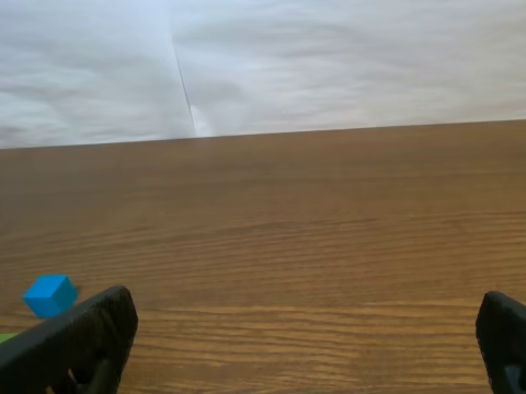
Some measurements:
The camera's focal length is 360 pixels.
Prompt: Give the straight-line distance between the flat-topped blue cube and the tool tip.
(A) 31.1 centimetres (B) 9.8 centimetres (C) 55.2 centimetres (D) 17.5 centimetres
Response: (A) 31.1 centimetres

